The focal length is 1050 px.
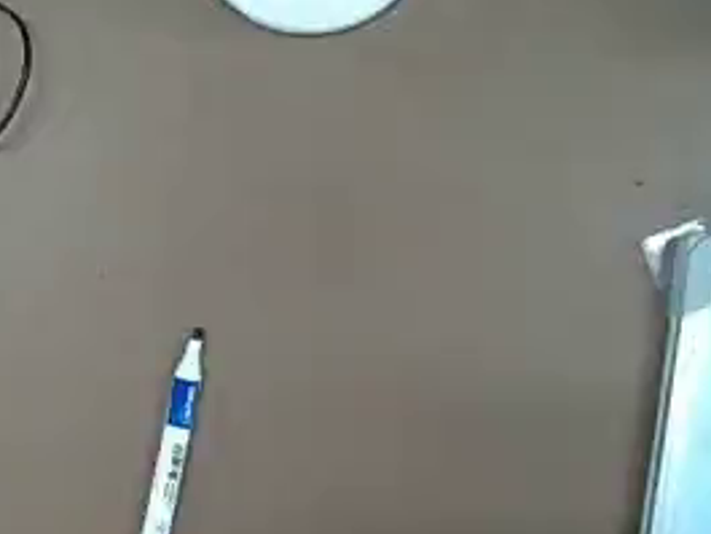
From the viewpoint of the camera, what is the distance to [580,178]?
62.9cm

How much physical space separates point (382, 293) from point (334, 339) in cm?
3.8

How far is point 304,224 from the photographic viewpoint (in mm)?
609

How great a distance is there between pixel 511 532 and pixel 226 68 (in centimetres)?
31.6

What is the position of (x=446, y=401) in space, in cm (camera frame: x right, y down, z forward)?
(5.1, 7.9, 61.7)

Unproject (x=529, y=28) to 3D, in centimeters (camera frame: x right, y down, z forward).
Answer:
(9.5, -13.2, 62.7)

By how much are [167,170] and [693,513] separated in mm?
363

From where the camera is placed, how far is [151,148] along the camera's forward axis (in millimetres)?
598

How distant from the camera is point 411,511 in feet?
2.008

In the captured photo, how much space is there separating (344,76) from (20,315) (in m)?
0.231

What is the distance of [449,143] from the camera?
24.42 inches

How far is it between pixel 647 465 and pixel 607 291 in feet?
0.344

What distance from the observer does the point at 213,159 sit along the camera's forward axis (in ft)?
1.977

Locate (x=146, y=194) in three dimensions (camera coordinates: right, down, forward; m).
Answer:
(-0.121, -0.042, 0.597)

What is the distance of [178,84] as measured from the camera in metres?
0.601

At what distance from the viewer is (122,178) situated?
59.6 centimetres

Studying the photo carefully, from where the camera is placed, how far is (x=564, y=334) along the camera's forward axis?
0.626 meters

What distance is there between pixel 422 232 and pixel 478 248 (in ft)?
0.110
